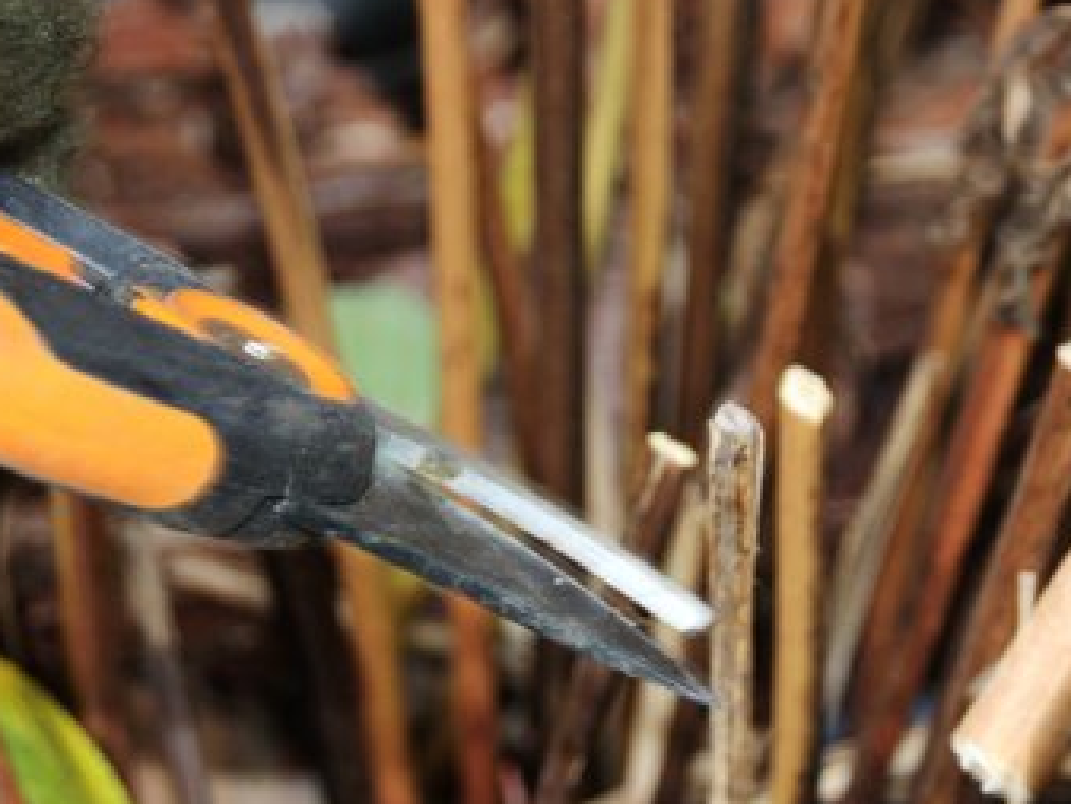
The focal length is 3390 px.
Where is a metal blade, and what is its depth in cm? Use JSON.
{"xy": [497, 573], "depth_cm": 47.8}
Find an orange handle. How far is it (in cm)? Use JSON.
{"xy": [4, 379], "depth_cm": 43.8}
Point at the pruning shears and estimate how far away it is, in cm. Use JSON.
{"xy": [204, 411], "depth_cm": 45.0}
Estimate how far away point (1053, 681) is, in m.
0.464
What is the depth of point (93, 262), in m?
0.459
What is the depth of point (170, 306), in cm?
45.6
